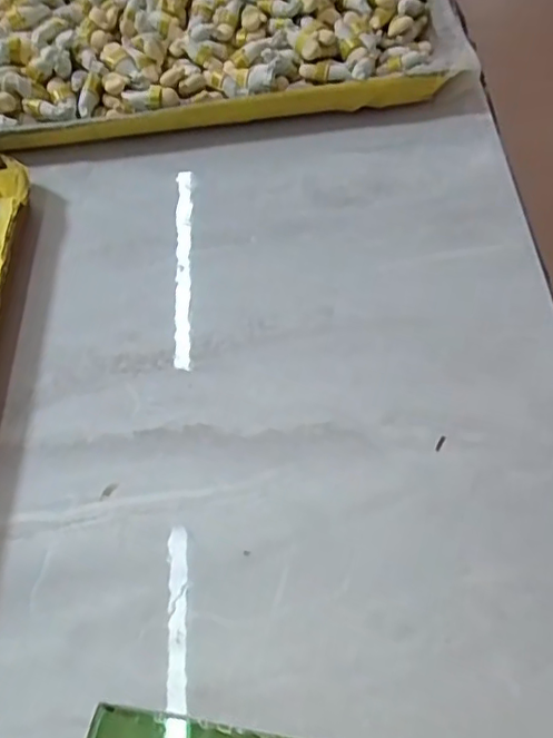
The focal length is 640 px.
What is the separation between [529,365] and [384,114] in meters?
0.113

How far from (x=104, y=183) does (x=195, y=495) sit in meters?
0.128

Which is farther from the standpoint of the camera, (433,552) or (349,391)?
(349,391)

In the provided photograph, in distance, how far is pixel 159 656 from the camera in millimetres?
164

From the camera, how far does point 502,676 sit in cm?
16.2

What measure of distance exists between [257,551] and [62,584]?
0.053 metres

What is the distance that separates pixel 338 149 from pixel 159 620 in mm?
174

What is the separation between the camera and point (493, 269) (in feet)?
0.707

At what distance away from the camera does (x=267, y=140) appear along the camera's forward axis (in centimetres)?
24.3

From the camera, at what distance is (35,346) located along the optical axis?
20.6 centimetres

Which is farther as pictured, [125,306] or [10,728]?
[125,306]

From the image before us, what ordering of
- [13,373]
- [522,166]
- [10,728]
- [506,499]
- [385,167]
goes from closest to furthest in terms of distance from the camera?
[10,728] < [506,499] < [13,373] < [385,167] < [522,166]

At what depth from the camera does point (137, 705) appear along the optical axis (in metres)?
0.158

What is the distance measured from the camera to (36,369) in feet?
0.661

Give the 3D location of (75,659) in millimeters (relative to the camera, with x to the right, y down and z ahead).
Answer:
(-52, 74, 163)

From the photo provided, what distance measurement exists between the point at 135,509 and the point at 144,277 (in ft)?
0.262

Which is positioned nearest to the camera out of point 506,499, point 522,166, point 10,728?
point 10,728

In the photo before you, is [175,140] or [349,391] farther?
[175,140]

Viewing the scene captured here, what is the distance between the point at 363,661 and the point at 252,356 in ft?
0.297

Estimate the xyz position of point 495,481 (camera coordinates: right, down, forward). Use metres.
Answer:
(0.060, 0.031, 0.183)

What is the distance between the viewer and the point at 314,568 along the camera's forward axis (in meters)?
0.173

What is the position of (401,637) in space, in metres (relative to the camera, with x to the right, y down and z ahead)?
(0.031, 0.067, 0.166)

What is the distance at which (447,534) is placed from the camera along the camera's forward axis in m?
0.177
